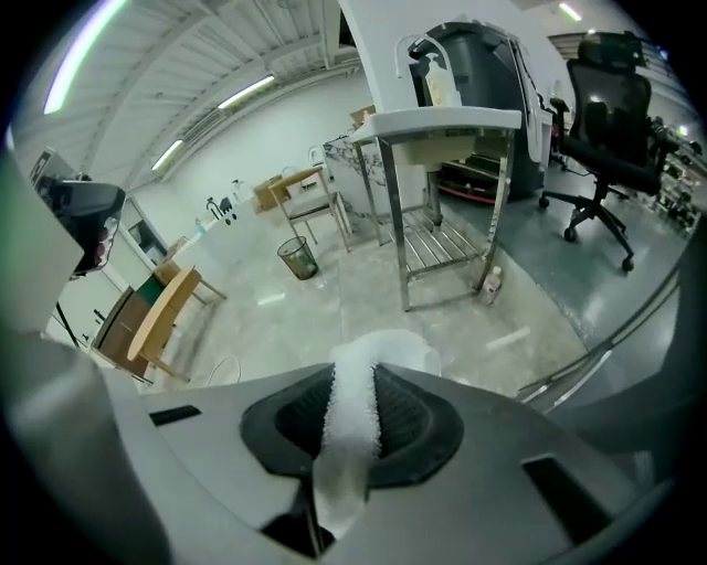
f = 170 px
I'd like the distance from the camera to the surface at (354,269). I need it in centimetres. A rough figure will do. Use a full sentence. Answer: The z-distance from the camera to the surface at (354,269) is 120 centimetres.
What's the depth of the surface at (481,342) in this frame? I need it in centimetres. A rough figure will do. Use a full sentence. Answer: Looking through the camera, the surface at (481,342) is about 61 centimetres away.
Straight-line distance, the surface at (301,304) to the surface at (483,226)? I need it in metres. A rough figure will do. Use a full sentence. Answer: As the crow flies, the surface at (301,304) to the surface at (483,226) is 1.16 metres.
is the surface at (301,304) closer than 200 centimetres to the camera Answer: yes
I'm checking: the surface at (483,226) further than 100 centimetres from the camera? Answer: no
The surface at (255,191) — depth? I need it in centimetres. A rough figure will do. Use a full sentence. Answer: The surface at (255,191) appears at a camera distance of 367 centimetres.
